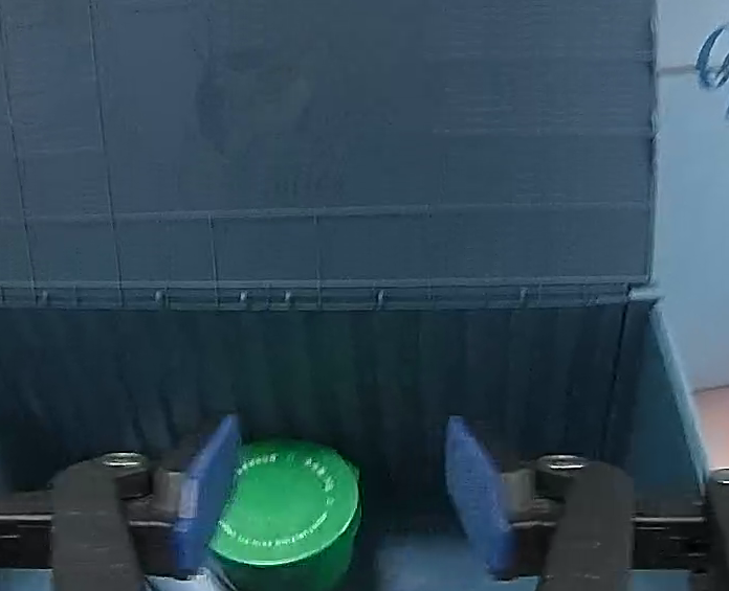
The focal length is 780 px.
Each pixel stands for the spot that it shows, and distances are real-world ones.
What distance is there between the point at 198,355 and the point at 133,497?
0.127 meters

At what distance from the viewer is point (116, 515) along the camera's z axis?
84 millimetres

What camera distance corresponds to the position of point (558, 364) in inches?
8.32

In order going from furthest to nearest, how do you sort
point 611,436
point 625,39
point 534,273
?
point 611,436 > point 534,273 > point 625,39

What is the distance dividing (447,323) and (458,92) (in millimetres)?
61

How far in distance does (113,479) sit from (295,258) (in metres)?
0.117

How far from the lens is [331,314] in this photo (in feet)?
0.687

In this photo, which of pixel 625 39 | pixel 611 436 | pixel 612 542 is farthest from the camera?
pixel 611 436

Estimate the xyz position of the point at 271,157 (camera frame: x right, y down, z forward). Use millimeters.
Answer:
(-24, -35, 197)

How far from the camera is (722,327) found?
272 mm

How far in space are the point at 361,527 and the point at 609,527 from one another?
0.172m

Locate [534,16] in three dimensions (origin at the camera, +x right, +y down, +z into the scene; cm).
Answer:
(4.2, -6.7, 17.7)

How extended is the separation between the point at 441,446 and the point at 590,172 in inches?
3.68

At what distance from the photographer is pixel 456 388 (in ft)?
0.719

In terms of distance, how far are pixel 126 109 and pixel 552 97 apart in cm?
11.0

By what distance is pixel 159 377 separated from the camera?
228 mm

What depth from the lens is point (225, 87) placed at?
19.1 centimetres

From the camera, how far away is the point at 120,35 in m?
0.189

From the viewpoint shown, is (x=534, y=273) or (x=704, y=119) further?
(x=704, y=119)

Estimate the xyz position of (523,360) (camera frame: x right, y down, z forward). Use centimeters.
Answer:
(4.3, 1.8, 21.2)

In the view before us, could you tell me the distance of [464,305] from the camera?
20.4 centimetres

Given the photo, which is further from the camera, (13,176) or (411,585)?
(411,585)

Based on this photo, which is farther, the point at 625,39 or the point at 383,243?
the point at 383,243
